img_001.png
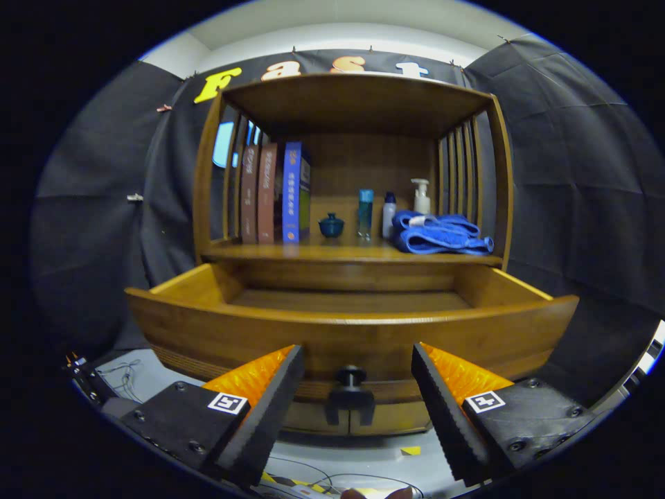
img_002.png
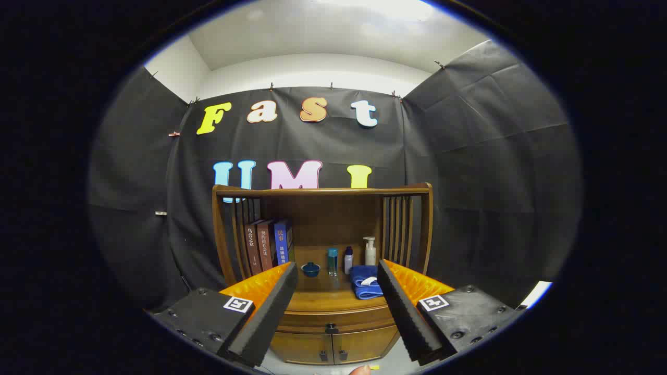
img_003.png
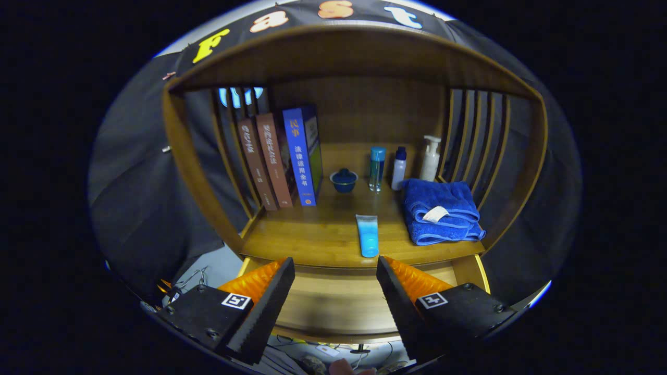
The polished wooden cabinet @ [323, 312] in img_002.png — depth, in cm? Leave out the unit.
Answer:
36.0
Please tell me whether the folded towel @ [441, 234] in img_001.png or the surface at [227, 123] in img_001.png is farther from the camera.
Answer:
surface at [227, 123] in img_001.png
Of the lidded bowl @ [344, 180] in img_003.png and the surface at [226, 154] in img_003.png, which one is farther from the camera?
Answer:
lidded bowl @ [344, 180] in img_003.png
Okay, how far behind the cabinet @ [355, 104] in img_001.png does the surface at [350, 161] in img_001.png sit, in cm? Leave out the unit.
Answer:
21.9
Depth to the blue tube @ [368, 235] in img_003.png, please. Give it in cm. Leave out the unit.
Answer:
32.7
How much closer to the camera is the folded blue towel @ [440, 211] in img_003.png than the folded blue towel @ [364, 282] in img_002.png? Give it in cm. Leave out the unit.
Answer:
15.1
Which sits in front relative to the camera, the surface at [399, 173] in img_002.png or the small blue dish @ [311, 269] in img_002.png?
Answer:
small blue dish @ [311, 269] in img_002.png
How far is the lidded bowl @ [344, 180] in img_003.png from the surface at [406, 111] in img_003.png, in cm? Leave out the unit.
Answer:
28.7
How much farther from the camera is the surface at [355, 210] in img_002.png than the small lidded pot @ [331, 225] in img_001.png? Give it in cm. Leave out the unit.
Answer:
16.8
